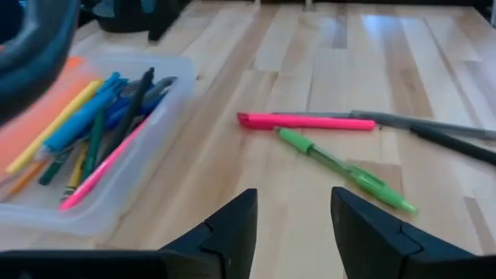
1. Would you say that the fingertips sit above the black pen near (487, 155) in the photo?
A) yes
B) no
B) no
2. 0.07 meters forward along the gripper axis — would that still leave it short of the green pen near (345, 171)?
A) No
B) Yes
B) Yes
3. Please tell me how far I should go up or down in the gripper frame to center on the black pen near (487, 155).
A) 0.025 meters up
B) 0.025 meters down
B) 0.025 meters down
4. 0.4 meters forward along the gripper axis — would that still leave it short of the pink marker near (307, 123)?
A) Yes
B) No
B) No
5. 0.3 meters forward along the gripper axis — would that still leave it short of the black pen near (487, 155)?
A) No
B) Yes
A) No
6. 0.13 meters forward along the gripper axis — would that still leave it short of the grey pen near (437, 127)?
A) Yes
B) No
A) Yes
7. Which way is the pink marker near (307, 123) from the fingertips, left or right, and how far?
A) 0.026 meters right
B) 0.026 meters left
A) 0.026 meters right
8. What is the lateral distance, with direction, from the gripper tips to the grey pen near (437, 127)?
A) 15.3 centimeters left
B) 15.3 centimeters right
B) 15.3 centimeters right
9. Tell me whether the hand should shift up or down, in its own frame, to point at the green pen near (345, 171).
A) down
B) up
A) down
